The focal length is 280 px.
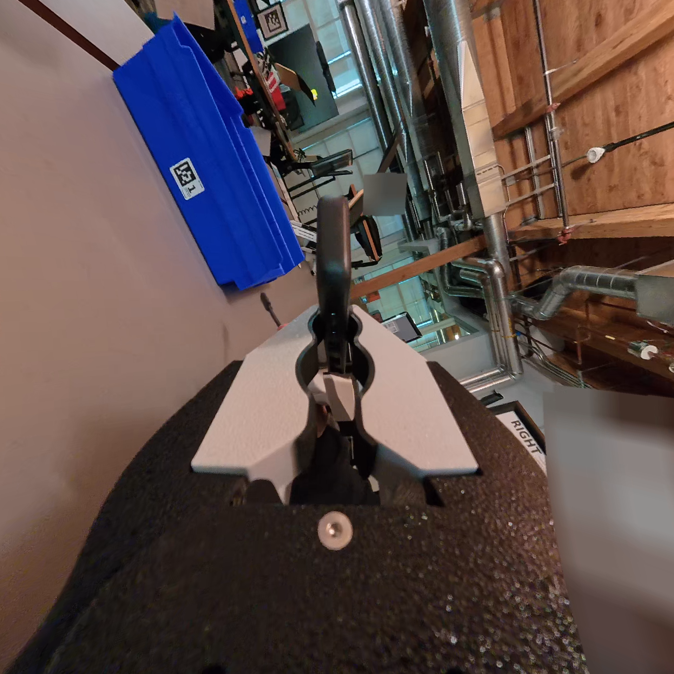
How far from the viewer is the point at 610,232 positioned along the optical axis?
240.5 centimetres

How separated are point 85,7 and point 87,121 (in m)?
0.21

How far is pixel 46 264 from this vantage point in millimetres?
183

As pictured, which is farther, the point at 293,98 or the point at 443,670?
the point at 293,98

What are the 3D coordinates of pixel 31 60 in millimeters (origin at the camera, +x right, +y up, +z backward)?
(-248, 225, -230)

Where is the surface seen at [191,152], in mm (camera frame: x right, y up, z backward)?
(-178, 225, -345)

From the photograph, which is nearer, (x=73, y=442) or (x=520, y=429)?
(x=73, y=442)

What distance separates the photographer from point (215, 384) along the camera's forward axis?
8.6 centimetres

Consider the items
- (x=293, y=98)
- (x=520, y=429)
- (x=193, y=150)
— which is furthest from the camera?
(x=293, y=98)

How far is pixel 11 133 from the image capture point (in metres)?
0.19

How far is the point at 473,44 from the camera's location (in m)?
2.83

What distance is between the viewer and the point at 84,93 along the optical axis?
0.28m

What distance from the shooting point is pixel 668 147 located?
212.5cm

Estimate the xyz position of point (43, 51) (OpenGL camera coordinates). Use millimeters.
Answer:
(-254, 246, -244)

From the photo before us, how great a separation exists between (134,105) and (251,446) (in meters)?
0.46

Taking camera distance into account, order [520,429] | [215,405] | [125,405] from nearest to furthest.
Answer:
1. [215,405]
2. [125,405]
3. [520,429]

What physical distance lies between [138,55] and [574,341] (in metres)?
3.97

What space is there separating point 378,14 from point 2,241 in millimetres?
7060

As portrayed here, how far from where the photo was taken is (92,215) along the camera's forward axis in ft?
0.77

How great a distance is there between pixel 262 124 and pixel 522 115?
3.31 metres

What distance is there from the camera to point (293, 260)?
57.3 centimetres

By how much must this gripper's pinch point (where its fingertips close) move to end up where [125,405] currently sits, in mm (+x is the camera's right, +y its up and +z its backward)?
(-149, -63, -47)

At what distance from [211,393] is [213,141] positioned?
37.2 cm

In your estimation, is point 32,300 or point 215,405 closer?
point 215,405

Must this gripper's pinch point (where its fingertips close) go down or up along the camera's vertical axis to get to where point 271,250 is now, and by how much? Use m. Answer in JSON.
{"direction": "up", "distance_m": 0.099}

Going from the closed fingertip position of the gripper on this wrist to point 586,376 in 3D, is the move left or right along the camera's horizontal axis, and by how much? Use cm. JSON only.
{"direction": "right", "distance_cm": 279.2}

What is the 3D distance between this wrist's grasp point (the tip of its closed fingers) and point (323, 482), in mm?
289
